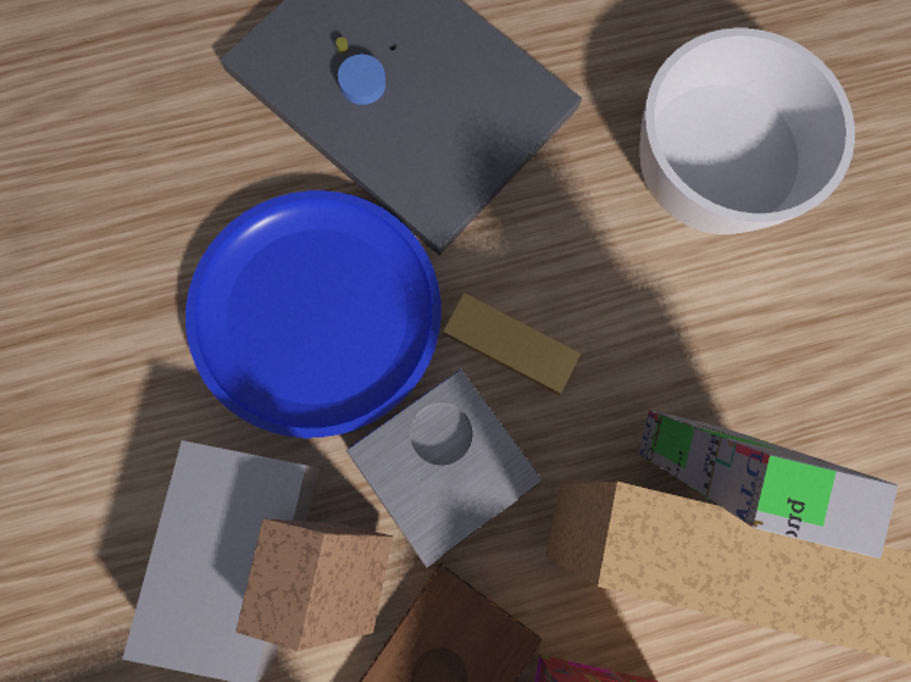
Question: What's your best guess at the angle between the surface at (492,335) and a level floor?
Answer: roughly 0 deg

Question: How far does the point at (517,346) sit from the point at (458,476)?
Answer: roughly 8cm

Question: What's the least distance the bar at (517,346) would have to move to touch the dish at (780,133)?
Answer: roughly 10cm

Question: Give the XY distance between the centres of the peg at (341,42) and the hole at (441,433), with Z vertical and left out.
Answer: roughly 23cm

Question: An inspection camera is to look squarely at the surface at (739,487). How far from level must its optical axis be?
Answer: roughly 0 deg

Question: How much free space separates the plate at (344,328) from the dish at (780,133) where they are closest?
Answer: roughly 13cm

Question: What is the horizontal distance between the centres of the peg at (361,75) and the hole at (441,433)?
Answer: roughly 21cm

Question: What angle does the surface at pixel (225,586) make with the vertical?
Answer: roughly 90 deg

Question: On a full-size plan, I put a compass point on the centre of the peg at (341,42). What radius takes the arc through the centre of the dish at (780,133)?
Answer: roughly 23cm

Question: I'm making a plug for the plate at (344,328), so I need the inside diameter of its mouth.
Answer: roughly 13cm

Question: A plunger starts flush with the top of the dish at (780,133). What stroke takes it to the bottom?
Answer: roughly 4cm

